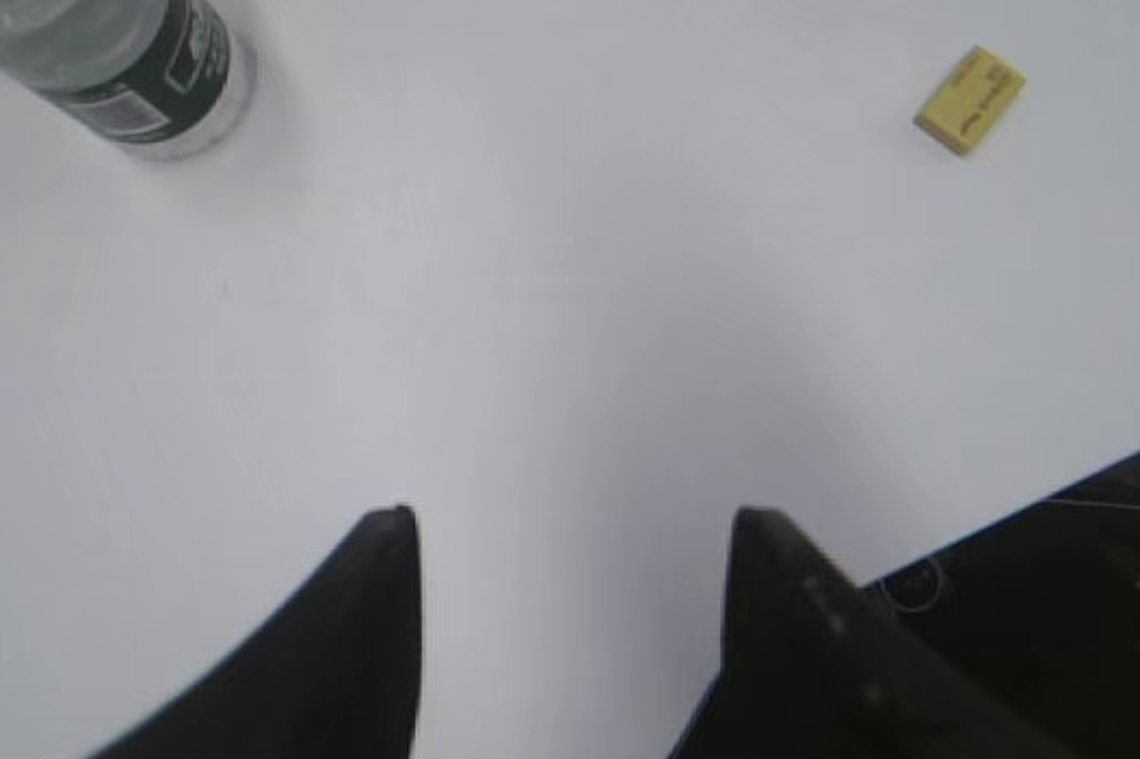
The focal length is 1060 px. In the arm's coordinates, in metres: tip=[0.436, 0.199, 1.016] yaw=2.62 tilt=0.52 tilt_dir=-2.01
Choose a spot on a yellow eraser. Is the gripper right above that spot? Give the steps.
Yellow eraser: pixel (981, 89)
Spot straight below the gripper: (587, 504)
Gap right in the image ~ 0.132 m
Gap up in the image ~ 0.141 m
Image right, in the arm's axes = (cos(yaw), sin(yaw)) = (cos(2.62), sin(2.62)) = (-0.867, 0.498)
Image up, in the arm's axes = (-sin(yaw), cos(yaw)) = (-0.498, -0.867)
Move = gap right * image right + gap up * image up = 0.132 * (-0.867, 0.498) + 0.141 * (-0.498, -0.867) = (-0.185, -0.057) m
New position = tip + move = (0.436, 0.199) + (-0.185, -0.057) = (0.251, 0.142) m
Distance to move = sqrt((-0.185)**2 + (-0.057)**2) = 0.194 m
Lined up (within 0.02 m)? 0.194 >= 0.02, so no
